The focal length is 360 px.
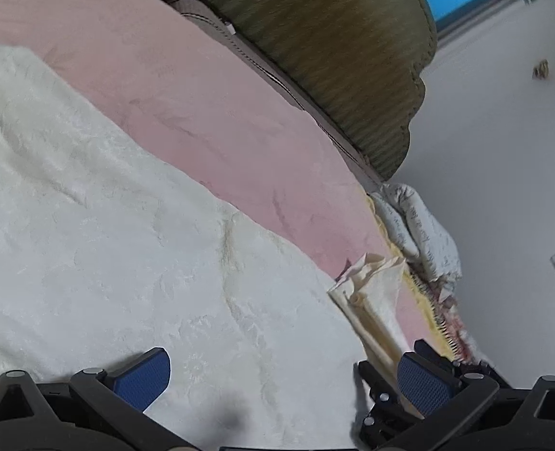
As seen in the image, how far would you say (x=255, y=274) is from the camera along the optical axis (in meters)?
0.239

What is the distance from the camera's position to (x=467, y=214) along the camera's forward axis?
1772 millimetres

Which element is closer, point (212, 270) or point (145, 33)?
point (212, 270)

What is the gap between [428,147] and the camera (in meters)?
2.065

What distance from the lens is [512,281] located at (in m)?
1.495

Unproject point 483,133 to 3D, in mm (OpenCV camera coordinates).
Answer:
(1222, -596, 1853)

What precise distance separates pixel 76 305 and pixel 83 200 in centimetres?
5.5

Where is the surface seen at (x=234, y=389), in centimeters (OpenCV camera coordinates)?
(-2.3, 8.3, 16.7)

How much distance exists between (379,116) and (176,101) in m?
1.645

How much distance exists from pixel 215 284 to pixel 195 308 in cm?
2.5

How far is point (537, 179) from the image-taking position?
5.146ft

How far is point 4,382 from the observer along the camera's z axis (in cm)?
7.1

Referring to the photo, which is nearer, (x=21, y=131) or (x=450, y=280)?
(x=21, y=131)

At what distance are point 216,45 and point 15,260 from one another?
0.581 meters

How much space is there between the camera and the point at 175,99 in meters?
0.313

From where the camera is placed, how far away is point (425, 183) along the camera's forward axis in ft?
6.598

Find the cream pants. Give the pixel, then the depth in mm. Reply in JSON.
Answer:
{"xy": [68, 235], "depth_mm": 135}

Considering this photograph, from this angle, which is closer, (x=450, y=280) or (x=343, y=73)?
(x=450, y=280)

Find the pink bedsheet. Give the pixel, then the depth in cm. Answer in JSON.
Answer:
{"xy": [207, 105], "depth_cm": 36.1}
